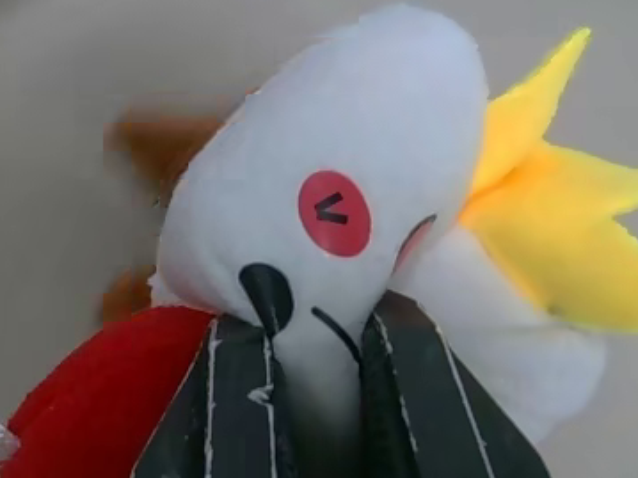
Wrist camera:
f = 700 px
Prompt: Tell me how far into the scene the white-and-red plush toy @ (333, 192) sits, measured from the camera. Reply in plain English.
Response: It's about 3.5in away.

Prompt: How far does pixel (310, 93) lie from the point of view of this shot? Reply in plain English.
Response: It's 3.8in away.

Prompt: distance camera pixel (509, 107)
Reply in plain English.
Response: 5.0in or so.

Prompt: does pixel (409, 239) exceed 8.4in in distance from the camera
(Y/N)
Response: N

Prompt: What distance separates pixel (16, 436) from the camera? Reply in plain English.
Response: Maybe 3.3in.

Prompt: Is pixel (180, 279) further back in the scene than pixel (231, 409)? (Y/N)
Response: Y

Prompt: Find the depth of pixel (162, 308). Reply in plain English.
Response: Estimated at 3.7in.

